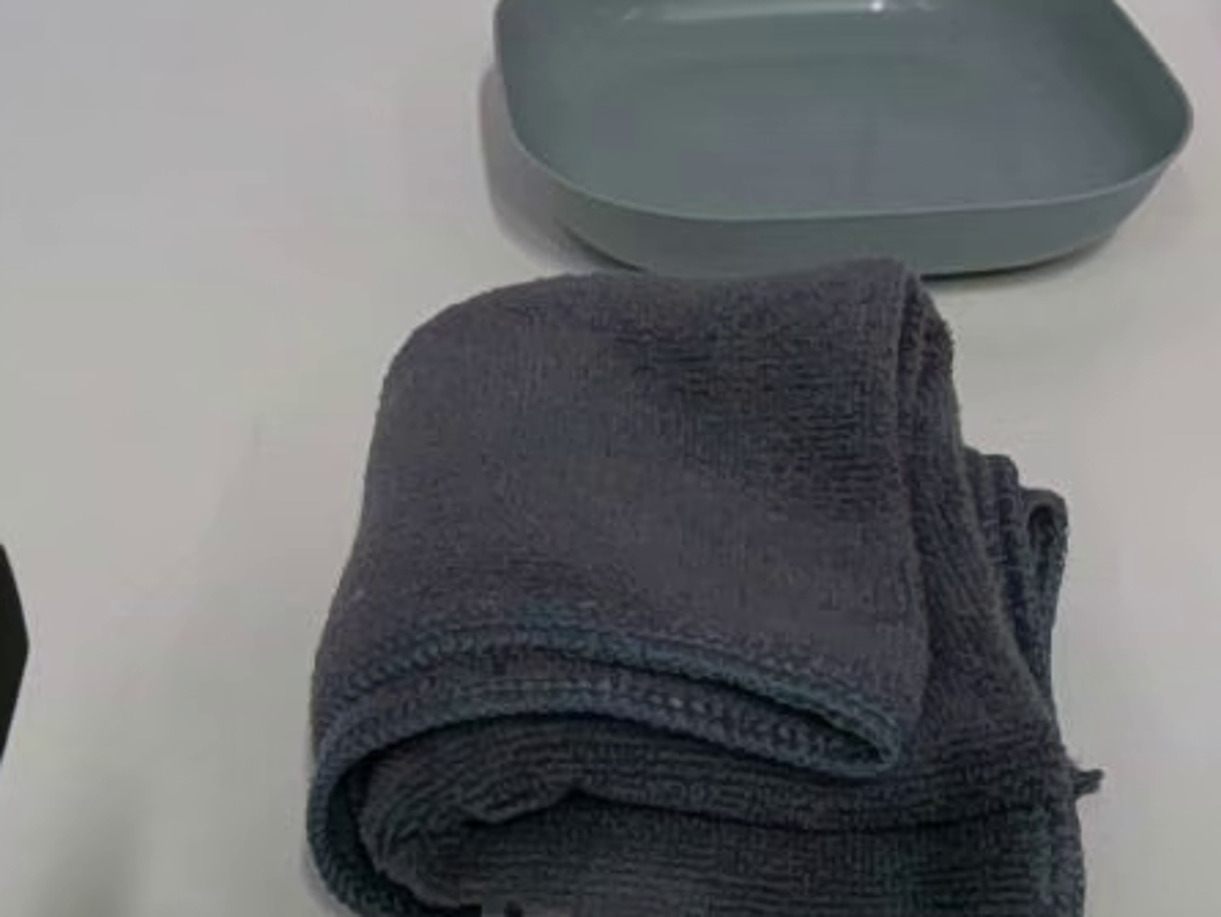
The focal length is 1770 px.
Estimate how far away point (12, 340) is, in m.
0.329
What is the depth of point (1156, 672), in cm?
25.6
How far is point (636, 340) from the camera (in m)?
0.236
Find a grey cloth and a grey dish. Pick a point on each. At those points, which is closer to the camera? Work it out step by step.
Grey cloth: pixel (688, 718), depth ≈ 19.0 cm
Grey dish: pixel (808, 97), depth ≈ 38.7 cm
Compare the depths: 19.0 < 38.7
Closer to the camera: grey cloth
